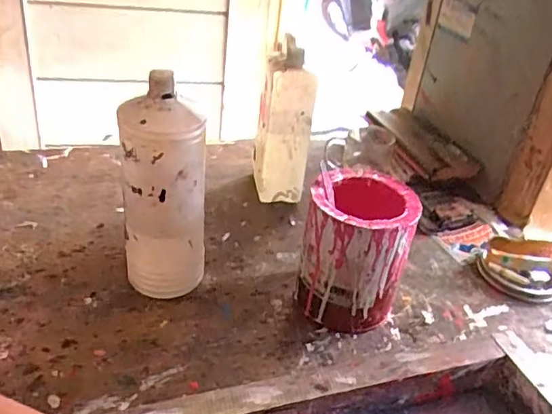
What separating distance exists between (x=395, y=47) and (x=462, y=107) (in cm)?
197.2

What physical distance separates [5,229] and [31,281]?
10.5 centimetres

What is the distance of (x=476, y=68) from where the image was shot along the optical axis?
81.0cm

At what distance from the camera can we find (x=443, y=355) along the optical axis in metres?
0.50

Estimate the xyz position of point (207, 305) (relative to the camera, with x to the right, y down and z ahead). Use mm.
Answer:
(-74, 107, 588)

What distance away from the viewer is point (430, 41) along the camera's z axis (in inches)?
36.17

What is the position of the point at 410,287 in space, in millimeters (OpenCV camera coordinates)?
(158, 95, 637)

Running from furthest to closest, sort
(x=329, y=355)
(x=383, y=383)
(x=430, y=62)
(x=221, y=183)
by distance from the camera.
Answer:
(x=430, y=62) > (x=221, y=183) > (x=329, y=355) > (x=383, y=383)

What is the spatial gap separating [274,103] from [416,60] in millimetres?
363

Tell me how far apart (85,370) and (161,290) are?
0.11 meters

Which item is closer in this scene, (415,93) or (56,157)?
(56,157)

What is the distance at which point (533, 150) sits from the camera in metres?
0.73

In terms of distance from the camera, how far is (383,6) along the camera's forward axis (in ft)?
8.44

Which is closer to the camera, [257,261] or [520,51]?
[257,261]

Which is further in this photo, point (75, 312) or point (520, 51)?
point (520, 51)

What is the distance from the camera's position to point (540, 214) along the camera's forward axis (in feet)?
2.50

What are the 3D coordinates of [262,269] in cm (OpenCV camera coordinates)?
(-1.6, 7.4, 64.4)

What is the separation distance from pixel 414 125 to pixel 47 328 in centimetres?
68.5

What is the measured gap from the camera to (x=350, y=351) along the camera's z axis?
55.4 cm

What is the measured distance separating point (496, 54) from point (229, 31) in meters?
1.24

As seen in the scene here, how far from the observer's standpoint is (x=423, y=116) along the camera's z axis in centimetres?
95.3

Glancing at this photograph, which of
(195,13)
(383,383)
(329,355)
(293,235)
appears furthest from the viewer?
(195,13)

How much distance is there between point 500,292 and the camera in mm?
647
